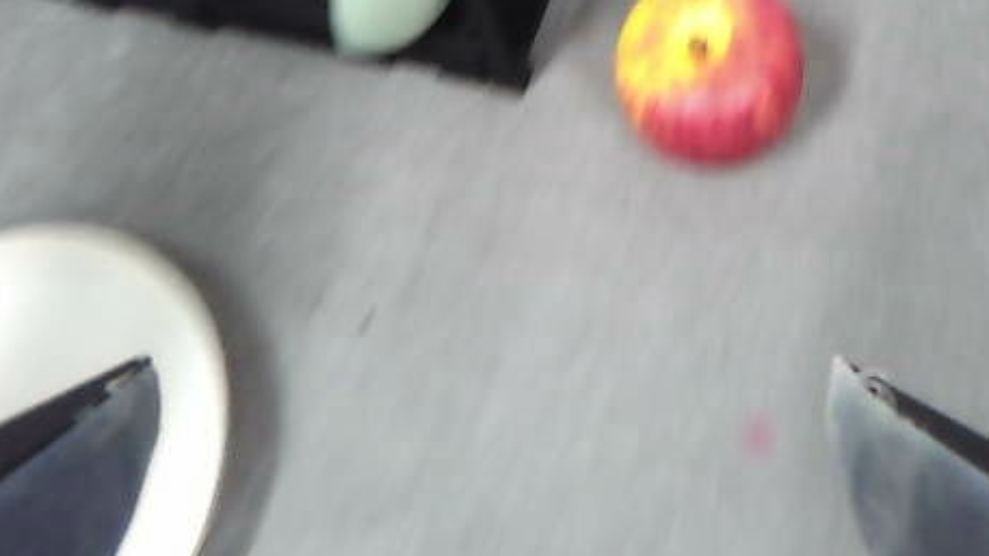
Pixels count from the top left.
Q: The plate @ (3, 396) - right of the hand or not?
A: No
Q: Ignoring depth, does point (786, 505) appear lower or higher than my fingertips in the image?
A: Lower
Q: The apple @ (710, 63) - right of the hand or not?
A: Yes
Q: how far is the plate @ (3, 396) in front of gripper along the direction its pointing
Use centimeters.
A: 24
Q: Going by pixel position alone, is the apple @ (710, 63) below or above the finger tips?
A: Above
